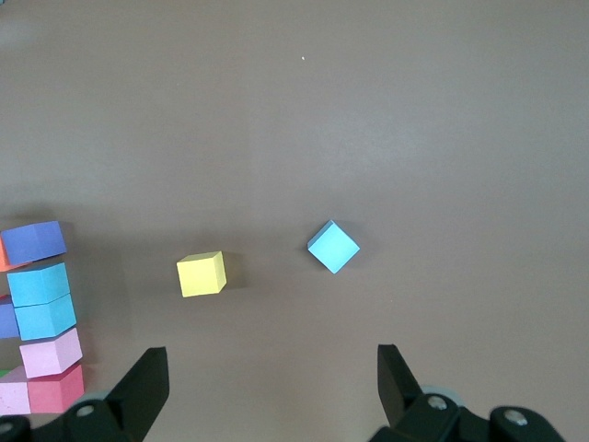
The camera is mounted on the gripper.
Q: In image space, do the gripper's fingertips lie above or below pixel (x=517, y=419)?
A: Above.
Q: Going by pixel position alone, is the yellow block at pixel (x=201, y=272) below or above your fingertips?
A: Above.
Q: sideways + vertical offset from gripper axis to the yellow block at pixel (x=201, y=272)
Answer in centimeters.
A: Left: 14.3 cm, then down: 7.1 cm.
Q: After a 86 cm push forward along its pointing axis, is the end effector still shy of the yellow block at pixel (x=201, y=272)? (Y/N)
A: N.
